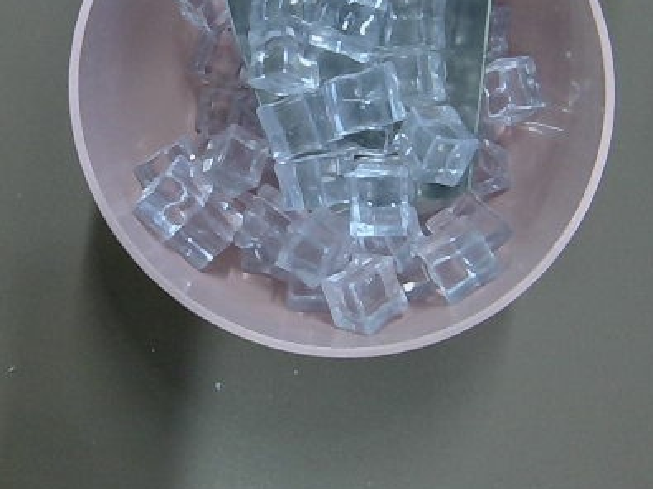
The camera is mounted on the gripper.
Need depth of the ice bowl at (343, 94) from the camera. Around 283 mm.
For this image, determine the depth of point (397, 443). 376 mm from the camera.
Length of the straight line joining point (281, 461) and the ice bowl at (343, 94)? Roughly 183 mm.
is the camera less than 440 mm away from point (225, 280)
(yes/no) yes
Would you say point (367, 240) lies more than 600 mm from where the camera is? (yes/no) no
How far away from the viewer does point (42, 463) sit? Roughly 359 mm.
